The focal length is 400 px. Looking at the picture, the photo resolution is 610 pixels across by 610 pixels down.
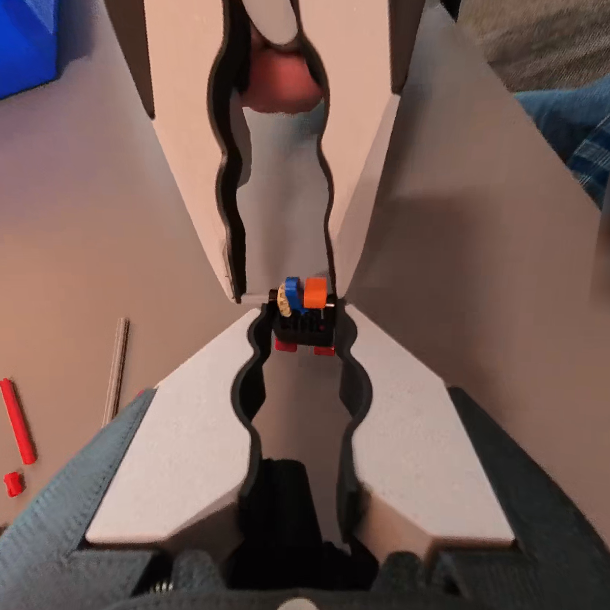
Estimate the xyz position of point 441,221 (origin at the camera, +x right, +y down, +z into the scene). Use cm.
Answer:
(6.4, -3.7, 19.1)

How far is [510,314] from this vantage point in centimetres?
16.5

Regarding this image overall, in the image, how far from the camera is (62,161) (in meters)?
0.26

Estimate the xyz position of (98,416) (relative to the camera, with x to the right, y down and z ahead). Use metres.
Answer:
(-0.096, 0.053, 0.178)

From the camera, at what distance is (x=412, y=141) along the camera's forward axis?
21.5 cm

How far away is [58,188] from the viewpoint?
9.86 inches

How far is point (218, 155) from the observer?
0.437ft

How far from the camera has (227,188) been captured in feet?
0.46

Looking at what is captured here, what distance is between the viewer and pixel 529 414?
0.480ft

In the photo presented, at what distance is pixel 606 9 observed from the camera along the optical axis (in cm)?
129.1

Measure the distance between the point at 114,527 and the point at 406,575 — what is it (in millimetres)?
46

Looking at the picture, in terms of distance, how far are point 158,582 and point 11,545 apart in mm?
23

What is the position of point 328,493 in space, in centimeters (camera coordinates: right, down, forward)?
(0.9, 7.4, 14.6)

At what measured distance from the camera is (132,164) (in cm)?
24.7
